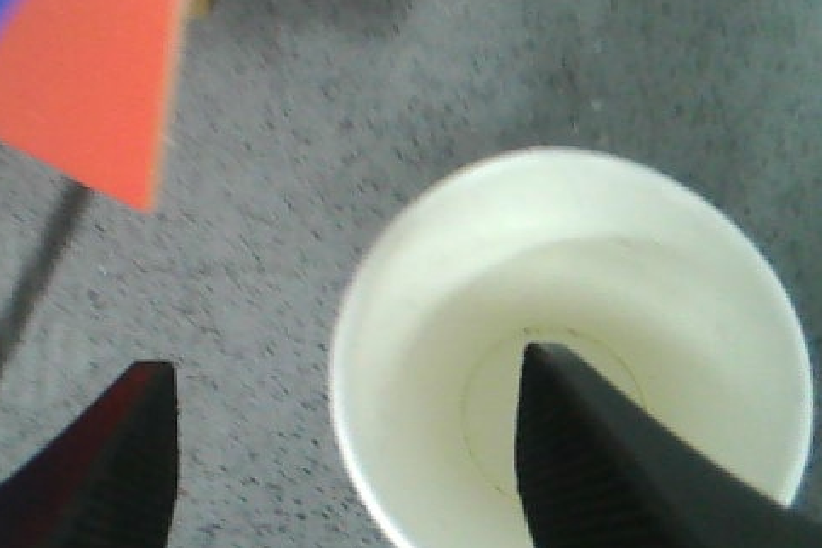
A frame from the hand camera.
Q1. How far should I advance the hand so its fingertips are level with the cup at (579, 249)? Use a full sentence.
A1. Measured along the approach axis, the fingertips are short of the cup at (579, 249) by 2.9 inches.

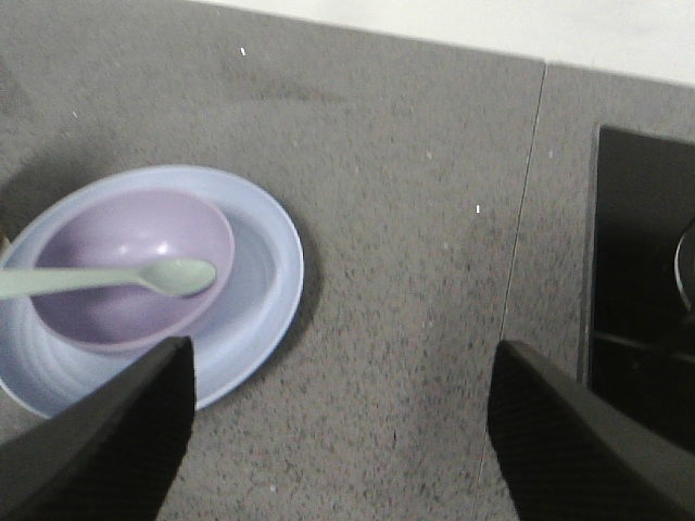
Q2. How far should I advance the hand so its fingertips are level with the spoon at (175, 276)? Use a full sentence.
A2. Measured along the approach axis, the fingertips are short of the spoon at (175, 276) by 10.2 inches.

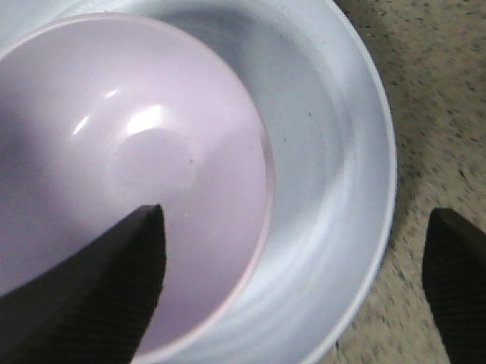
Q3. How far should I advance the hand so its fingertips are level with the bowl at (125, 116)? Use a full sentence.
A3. Measured along the approach axis, the fingertips are short of the bowl at (125, 116) by 4.4 inches.

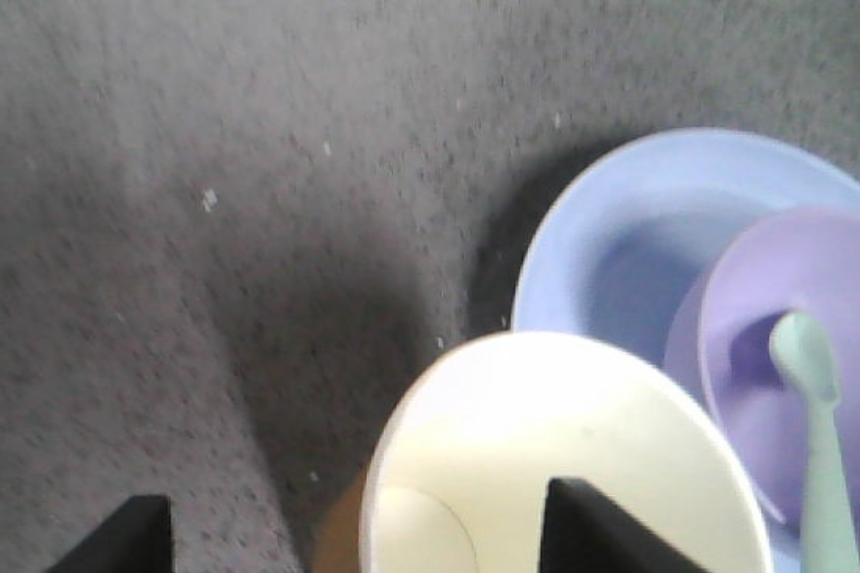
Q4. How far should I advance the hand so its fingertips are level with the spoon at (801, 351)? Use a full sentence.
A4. Measured along the approach axis, the fingertips are short of the spoon at (801, 351) by 7.4 inches.

